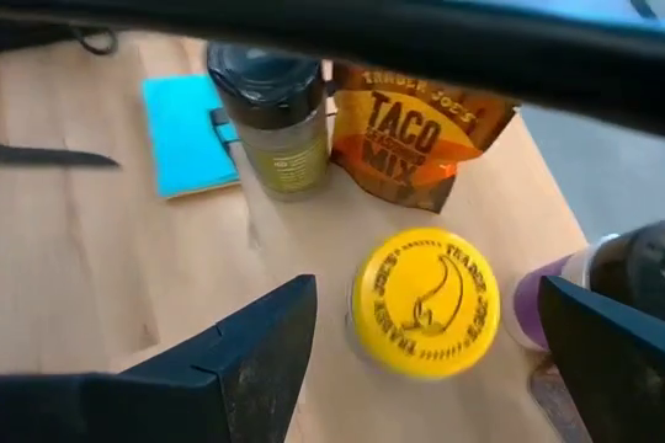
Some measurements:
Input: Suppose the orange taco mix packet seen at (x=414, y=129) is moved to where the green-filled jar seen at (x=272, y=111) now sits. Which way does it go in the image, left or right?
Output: Left.
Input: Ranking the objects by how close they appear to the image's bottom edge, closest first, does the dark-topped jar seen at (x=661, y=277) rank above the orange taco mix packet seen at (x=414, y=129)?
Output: Yes.
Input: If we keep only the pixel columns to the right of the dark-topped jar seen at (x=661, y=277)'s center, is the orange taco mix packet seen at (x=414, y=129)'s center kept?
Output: No.
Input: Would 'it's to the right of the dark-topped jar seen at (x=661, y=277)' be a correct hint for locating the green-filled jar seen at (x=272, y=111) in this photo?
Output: No.
